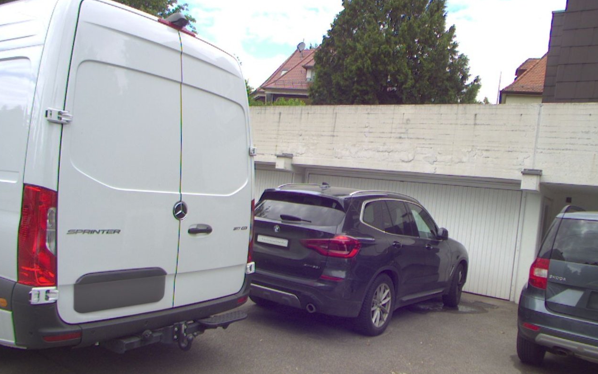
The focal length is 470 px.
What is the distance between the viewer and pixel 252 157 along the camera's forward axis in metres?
4.30

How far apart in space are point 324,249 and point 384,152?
516 cm

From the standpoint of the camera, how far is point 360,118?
10.0m

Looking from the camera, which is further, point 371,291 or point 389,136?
point 389,136

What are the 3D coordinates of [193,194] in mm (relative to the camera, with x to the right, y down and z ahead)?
(-791, 58, 3646)

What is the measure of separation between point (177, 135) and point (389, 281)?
3.00 metres

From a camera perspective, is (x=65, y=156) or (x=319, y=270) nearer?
(x=65, y=156)

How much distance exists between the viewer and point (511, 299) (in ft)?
27.6

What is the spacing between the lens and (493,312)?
732 centimetres

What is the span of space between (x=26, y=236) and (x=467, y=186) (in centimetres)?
797

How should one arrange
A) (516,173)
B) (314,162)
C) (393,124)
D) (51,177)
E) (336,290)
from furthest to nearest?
(314,162), (393,124), (516,173), (336,290), (51,177)

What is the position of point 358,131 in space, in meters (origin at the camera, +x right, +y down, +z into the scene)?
(1.28, -1.12, 9.97)

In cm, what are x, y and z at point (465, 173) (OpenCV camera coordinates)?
(312, -24, 856)

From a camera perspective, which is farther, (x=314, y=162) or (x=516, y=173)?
(x=314, y=162)

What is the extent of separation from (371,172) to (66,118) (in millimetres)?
7912

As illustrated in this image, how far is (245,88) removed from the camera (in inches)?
167

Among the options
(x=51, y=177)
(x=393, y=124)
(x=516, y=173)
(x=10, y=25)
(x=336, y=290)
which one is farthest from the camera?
(x=393, y=124)

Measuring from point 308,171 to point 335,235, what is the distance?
6.64 m

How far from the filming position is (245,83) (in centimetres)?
425

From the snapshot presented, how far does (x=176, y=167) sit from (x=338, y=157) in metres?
6.97

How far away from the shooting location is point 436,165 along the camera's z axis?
8.91 m

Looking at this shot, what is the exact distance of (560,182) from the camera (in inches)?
300

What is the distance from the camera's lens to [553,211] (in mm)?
9603
